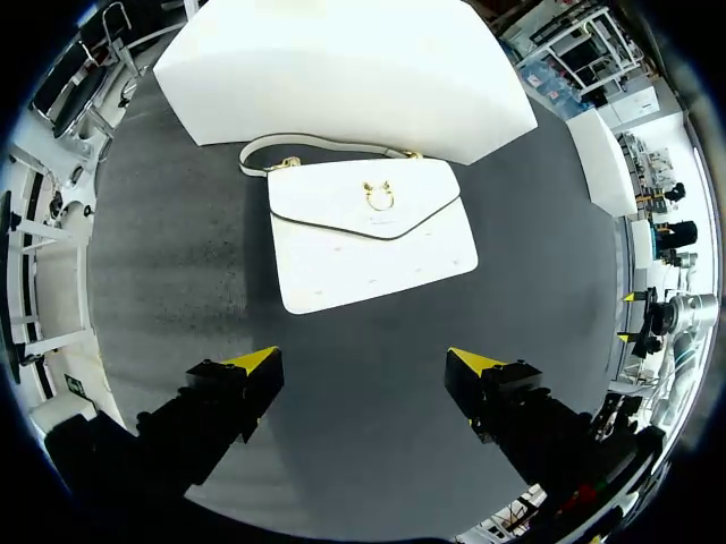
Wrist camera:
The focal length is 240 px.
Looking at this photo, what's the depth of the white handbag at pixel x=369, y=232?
About 20.3 cm.
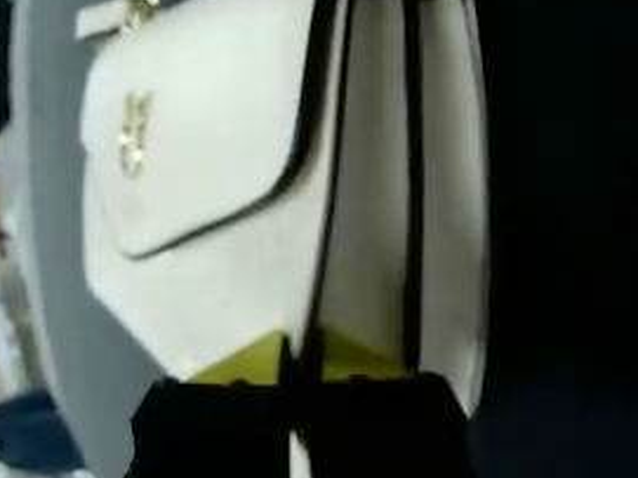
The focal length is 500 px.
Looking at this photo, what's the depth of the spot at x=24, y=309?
About 261.8 cm.
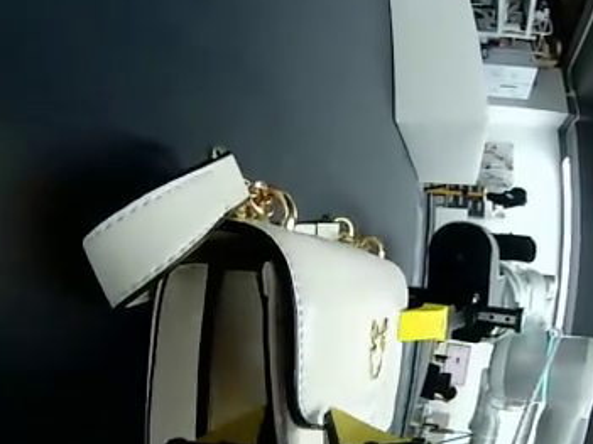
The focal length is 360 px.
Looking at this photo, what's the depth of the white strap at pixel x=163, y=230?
About 8.3 cm.
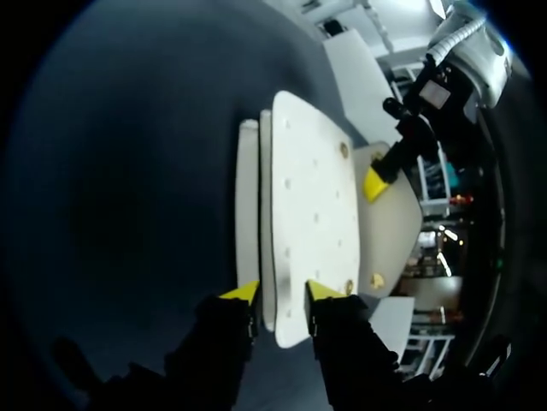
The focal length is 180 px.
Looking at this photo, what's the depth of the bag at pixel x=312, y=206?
About 13.7 cm.
